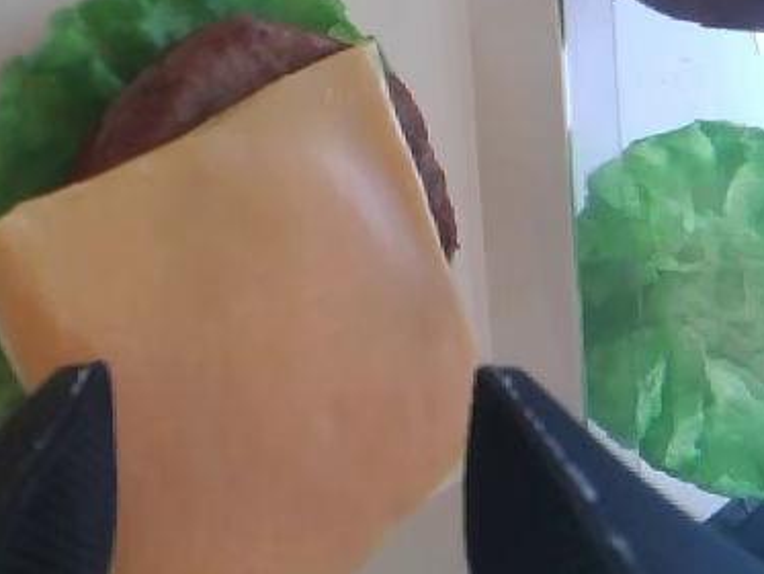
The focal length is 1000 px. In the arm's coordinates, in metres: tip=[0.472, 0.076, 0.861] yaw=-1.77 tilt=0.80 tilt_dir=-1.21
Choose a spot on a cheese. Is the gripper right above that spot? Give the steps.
Cheese: at (255, 271)
Going straight down, the gripper lands at: (142, 370)
Error right in the image ≈ 0.022 m
Error up in the image ≈ 0.013 m
Image right, in the arm's axes = (cos(yaw), sin(yaw)) = (cos(-1.77), sin(-1.77)) = (-0.198, -0.980)
Image up, in the arm's axes = (-sin(yaw), cos(yaw)) = (0.980, -0.198)
Move = error right × image right + error up × image up = 0.022 × (-0.198, -0.980) + 0.013 × (0.980, -0.198) = (0.008, -0.024) m
Target = tip + move = (0.472, 0.076) + (0.008, -0.024) = (0.480, 0.052) m
Length of the move = √(0.008² + (-0.024)²) = 0.025 m
Lined up (within 0.02 m)? 0.025 ≥ 0.02, so no
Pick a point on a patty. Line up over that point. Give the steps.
Patty: at (232, 56)
Going straight down, the gripper lands at: (142, 370)
Error right in the image ≈ 0.024 m
Error up in the image ≈ 0.049 m
Image right, in the arm's axes = (cos(yaw), sin(yaw)) = (cos(-1.77), sin(-1.77)) = (-0.198, -0.980)
Image up, in the arm's axes = (-sin(yaw), cos(yaw)) = (0.980, -0.198)
Move = error right × image right + error up × image up = 0.024 × (-0.198, -0.980) + 0.049 × (0.980, -0.198) = (0.043, -0.033) m
Target = tip + move = (0.472, 0.076) + (0.043, -0.033) = (0.515, 0.043) m
Length of the move = √(0.043² + (-0.033)²) = 0.054 m
Lined up before the move (within 0.02 m)? 0.054 ≥ 0.02, so no
